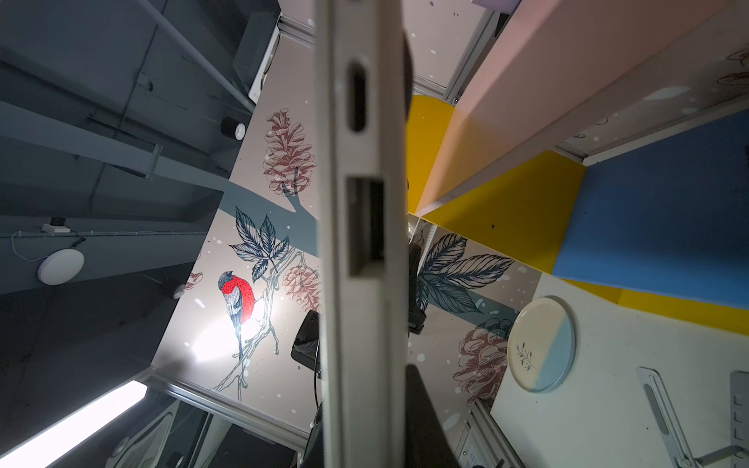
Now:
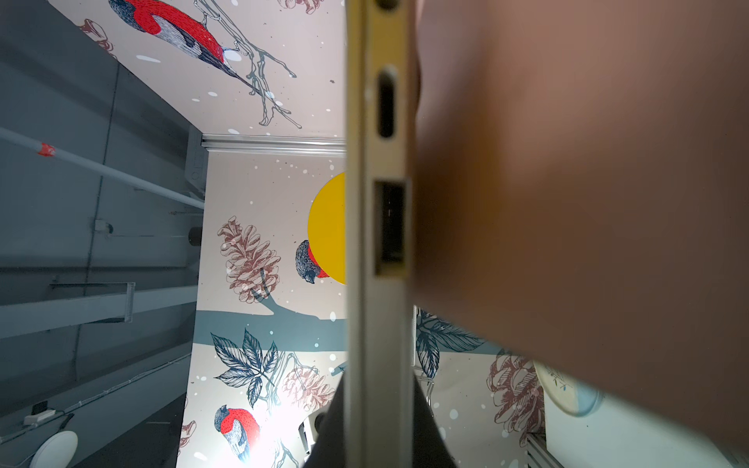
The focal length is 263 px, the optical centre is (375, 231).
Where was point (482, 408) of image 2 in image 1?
[447, 362]
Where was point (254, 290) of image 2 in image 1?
[284, 184]
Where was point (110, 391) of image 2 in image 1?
[118, 234]
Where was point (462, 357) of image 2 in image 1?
[447, 315]
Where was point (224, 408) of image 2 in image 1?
[229, 273]
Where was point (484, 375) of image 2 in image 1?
[459, 338]
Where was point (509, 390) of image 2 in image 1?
[476, 358]
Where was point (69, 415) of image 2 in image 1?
[81, 238]
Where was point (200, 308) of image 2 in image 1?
[233, 181]
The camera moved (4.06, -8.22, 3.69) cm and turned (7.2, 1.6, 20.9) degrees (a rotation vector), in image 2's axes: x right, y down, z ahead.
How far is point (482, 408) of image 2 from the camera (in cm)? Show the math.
Same point in image 1: (447, 362)
Lens distortion: small, but non-square pixels can throw off triangulation
Depth ≈ 71.4 cm
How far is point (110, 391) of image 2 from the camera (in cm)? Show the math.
Same point in image 1: (118, 234)
Lens distortion: small, but non-square pixels can throw off triangulation
Depth ≈ 186.0 cm
